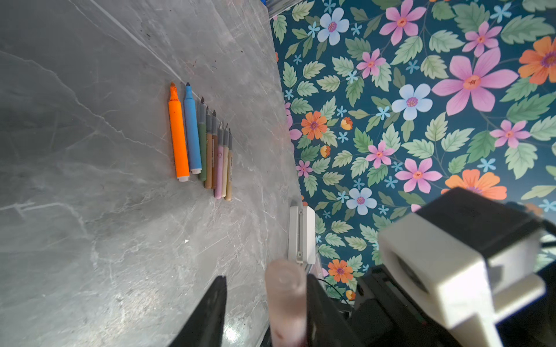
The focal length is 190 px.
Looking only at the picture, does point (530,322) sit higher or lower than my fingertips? Lower
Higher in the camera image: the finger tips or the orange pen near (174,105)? The orange pen near (174,105)
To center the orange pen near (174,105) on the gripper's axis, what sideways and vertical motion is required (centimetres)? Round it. Left by 12 centimeters and up by 5 centimeters
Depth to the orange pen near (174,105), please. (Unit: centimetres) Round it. Around 25 centimeters
